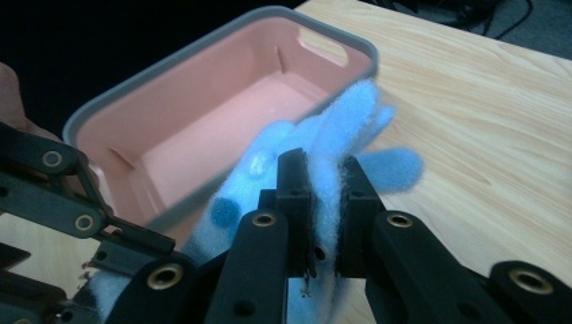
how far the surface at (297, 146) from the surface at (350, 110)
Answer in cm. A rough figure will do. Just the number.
2
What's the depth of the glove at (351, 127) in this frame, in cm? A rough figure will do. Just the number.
10
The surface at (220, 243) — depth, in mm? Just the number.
110
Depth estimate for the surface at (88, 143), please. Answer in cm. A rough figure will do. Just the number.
31
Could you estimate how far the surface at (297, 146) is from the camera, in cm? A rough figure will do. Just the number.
11
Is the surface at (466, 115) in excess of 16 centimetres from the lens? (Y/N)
Y
